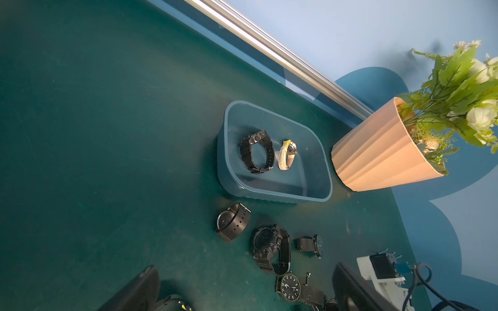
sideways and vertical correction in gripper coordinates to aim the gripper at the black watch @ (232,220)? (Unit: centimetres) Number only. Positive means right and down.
-1.9, 8.5
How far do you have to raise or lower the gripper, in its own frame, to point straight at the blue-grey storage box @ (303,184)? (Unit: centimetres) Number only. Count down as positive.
13.1
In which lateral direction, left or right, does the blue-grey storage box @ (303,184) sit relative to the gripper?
right
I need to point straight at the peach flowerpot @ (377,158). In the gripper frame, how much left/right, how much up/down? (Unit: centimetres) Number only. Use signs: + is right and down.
30.1, 8.4
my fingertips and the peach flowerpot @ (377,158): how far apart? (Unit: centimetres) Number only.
43.2
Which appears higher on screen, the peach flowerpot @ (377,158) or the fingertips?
the peach flowerpot @ (377,158)
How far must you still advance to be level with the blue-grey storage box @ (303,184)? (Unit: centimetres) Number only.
26.9
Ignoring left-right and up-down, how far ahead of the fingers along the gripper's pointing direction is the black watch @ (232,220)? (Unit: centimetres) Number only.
11.5
